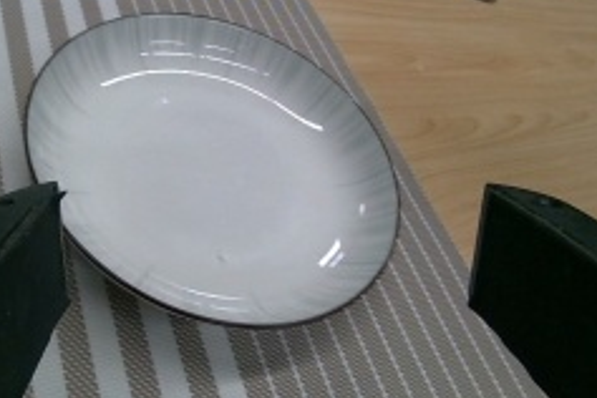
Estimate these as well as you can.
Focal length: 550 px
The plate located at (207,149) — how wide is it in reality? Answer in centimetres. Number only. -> 17.4
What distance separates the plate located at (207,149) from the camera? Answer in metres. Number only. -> 0.286
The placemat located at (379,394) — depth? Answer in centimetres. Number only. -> 23.8
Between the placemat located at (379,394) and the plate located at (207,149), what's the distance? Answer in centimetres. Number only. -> 14.2
